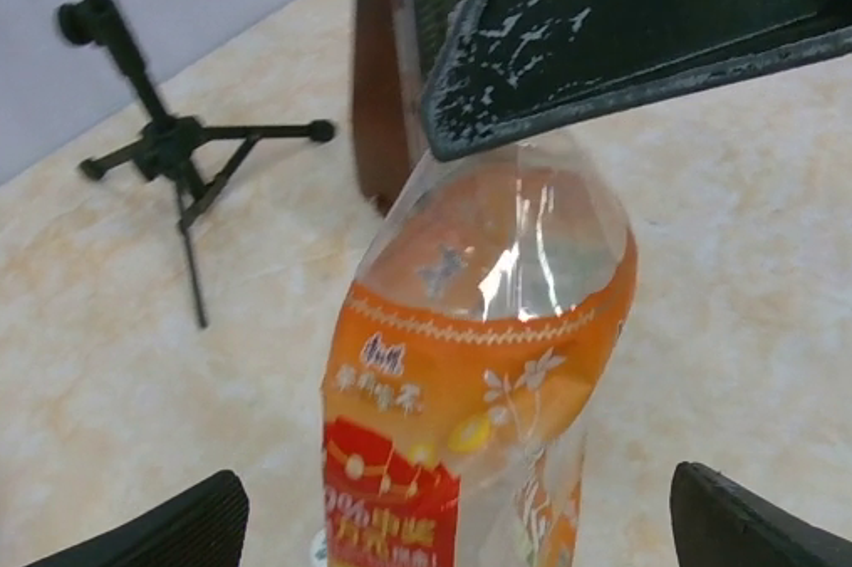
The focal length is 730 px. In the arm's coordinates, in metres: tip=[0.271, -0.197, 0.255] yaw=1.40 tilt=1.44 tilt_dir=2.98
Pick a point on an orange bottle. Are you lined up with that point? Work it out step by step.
Orange bottle: pixel (485, 311)
Going straight down, the gripper lands at: (462, 494)
Offset right in the picture ≈ 0.008 m
Offset up in the picture ≈ 0.027 m
Picture right, in the arm's axes = (cos(yaw), sin(yaw)) = (cos(1.40), sin(1.40)) = (0.170, 0.985)
Picture up, in the arm's axes = (-sin(yaw), cos(yaw)) = (-0.985, 0.170)
Move = offset right × picture right + offset up × picture up = 0.008 × (0.170, 0.985) + 0.027 × (-0.985, 0.170) = (-0.025, 0.012) m
New position = tip + move = (0.271, -0.197) + (-0.025, 0.012) = (0.246, -0.185) m
Distance to move = √((-0.025)² + 0.012²) = 0.028 m
Lined up (within 0.02 m)? 0.028 ≥ 0.02, so no
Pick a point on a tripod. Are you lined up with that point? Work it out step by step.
Tripod: pixel (89, 19)
Going straight down, the gripper lands at: (462, 494)
Offset right in the picture ≈ -0.208 m
Offset up in the picture ≈ 0.312 m
Picture right, in the arm's axes = (cos(yaw), sin(yaw)) = (cos(1.40), sin(1.40)) = (0.170, 0.985)
Picture up, in the arm's axes = (-sin(yaw), cos(yaw)) = (-0.985, 0.170)
Move = offset right × picture right + offset up × picture up = -0.208 × (0.170, 0.985) + 0.312 × (-0.985, 0.170) = (-0.343, -0.152) m
New position = tip + move = (0.271, -0.197) + (-0.343, -0.152) = (-0.072, -0.349) m
Distance to move = √((-0.343)² + (-0.152)²) = 0.375 m
Lined up (within 0.02 m)? 0.375 ≥ 0.02, so no
